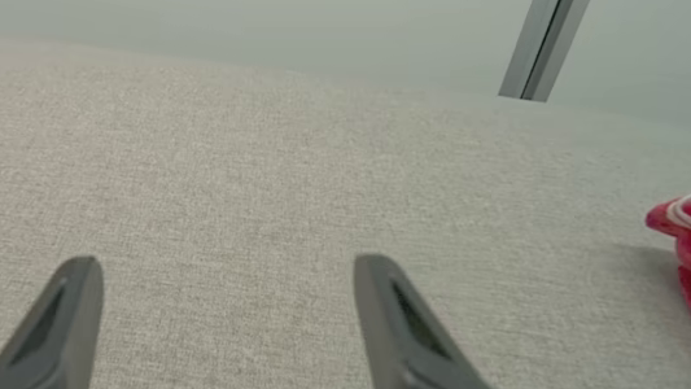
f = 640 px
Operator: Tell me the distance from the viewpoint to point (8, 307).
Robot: 219 mm
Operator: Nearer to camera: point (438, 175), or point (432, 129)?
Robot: point (438, 175)
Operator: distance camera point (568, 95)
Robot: 860 mm
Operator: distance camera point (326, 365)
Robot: 230 mm
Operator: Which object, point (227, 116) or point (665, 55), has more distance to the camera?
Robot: point (665, 55)
